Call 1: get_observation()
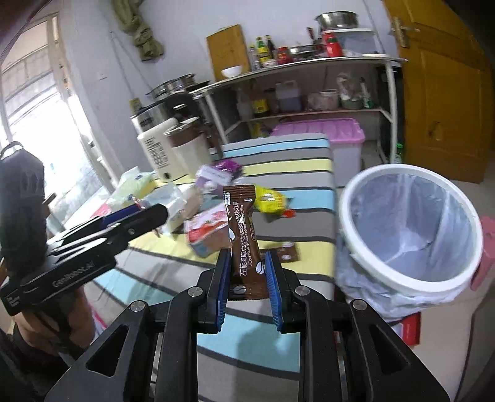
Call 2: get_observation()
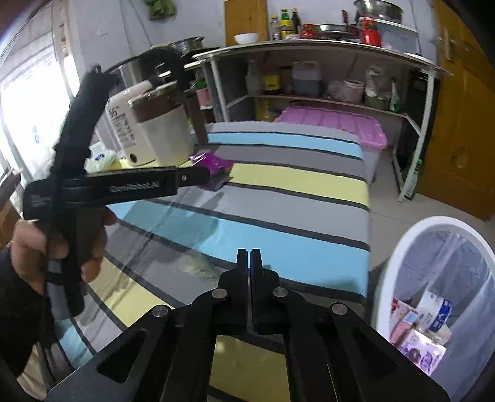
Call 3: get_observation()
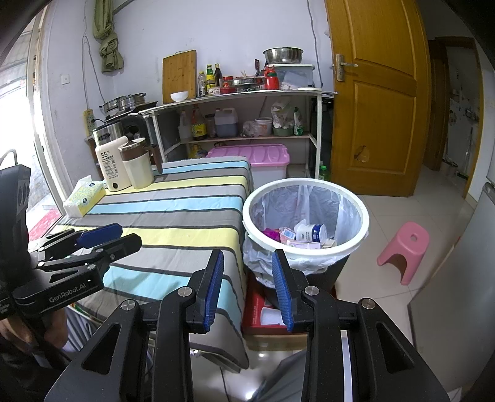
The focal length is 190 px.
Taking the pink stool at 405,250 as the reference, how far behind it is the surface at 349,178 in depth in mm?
594 mm
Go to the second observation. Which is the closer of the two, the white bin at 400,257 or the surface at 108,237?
the white bin at 400,257
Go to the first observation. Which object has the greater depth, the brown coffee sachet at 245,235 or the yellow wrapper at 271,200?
the yellow wrapper
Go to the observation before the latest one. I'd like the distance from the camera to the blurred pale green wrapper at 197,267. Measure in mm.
163 mm
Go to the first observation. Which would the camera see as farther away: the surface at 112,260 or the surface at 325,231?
the surface at 325,231
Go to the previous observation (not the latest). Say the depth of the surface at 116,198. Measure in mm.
98 mm
